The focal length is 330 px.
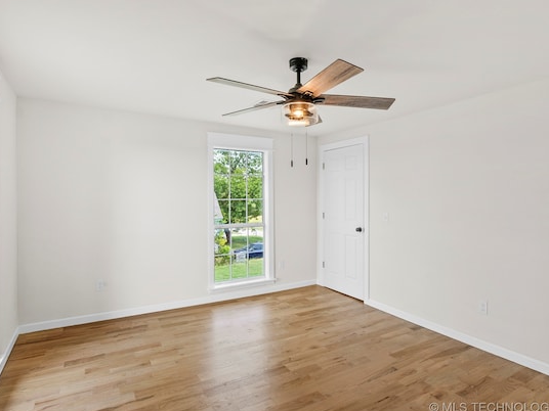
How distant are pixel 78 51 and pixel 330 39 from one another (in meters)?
1.67

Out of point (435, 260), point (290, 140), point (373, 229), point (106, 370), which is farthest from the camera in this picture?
point (290, 140)

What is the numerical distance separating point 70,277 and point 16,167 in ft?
3.99

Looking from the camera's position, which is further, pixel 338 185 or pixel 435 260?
pixel 338 185

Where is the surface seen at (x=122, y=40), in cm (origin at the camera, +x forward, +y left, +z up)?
(207, 94, 103)

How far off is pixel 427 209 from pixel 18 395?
381cm

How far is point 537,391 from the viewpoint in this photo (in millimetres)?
2287

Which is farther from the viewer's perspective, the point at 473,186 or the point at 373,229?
the point at 373,229

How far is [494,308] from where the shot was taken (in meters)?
2.86

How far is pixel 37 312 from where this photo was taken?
343 cm

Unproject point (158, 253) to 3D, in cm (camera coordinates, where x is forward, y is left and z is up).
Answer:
(397, 138, -57)

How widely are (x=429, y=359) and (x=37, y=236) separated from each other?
389cm

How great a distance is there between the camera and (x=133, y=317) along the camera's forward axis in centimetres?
380

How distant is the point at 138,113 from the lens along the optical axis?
3841 millimetres

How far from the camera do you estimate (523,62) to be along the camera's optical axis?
7.34 ft

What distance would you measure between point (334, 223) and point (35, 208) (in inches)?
141

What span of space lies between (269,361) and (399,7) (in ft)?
8.73

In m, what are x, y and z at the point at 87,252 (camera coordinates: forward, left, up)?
(3.62, 2.00, -0.50)

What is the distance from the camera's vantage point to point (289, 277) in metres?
4.89

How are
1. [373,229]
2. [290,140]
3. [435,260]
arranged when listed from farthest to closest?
[290,140]
[373,229]
[435,260]

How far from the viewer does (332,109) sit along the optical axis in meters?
3.54

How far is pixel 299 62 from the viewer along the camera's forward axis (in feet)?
7.36

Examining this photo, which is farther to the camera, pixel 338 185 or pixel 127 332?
pixel 338 185
